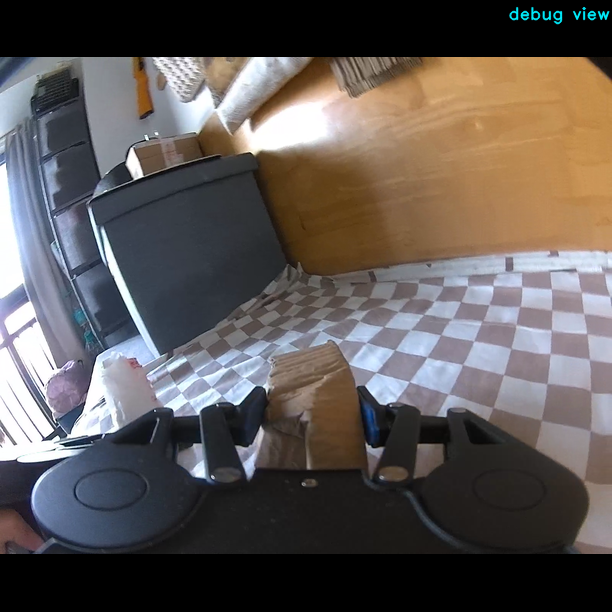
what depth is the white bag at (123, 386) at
I'd say 197 mm.
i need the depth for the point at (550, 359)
I'd say 176 mm.
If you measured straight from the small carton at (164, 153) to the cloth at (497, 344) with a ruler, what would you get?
My estimate is 884 mm.
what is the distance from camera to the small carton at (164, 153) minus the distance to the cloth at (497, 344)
Close to 407 mm.
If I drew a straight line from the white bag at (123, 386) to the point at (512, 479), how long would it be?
Estimated: 255 mm.
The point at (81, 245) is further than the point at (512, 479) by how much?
833 mm farther.
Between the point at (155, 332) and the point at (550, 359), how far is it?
roughly 575 mm
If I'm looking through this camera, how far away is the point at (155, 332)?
Roughly 474 mm.
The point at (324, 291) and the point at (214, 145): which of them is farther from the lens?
That would be the point at (214, 145).
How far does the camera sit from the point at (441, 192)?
About 343 mm.
